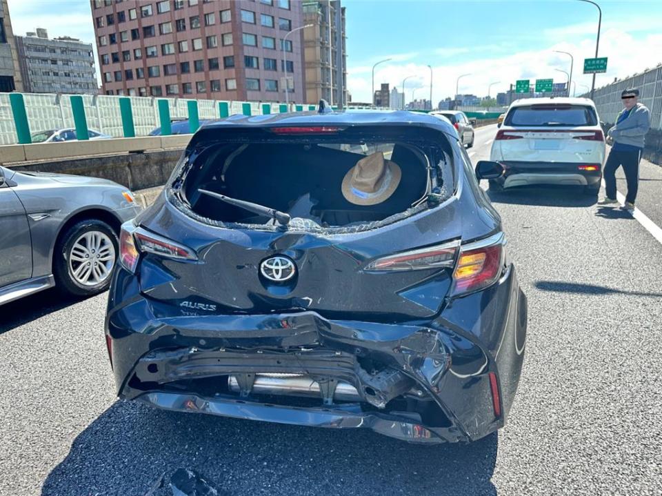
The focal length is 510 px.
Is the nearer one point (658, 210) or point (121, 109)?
point (658, 210)

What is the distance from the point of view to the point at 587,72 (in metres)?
43.2

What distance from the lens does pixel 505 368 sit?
2137 mm

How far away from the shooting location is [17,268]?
402 centimetres

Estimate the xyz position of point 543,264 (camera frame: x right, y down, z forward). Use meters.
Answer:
(2.31, 0.18, 5.55)

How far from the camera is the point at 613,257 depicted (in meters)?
5.79

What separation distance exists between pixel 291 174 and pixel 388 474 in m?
1.70

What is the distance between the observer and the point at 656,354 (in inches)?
136

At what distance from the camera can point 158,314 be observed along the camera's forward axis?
2197mm

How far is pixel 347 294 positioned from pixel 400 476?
901mm

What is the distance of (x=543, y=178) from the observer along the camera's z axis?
30.5 ft

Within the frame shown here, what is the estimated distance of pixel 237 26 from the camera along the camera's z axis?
65625 mm

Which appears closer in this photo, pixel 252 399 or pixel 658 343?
pixel 252 399

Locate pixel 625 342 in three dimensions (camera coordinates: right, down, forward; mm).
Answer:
(2095, 671, 3633)

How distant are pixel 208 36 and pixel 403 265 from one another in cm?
7450

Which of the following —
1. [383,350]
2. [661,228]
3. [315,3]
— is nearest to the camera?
[383,350]

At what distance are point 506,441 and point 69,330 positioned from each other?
3.27 metres

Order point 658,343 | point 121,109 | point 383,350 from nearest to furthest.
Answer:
point 383,350 → point 658,343 → point 121,109

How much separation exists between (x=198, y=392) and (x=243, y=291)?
0.52 meters

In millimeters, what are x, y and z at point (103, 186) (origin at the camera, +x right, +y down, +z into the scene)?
(-2170, -584, 4867)

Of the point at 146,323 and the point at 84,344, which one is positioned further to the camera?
the point at 84,344

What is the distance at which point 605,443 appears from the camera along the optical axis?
8.20 ft

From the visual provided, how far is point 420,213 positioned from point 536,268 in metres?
3.77
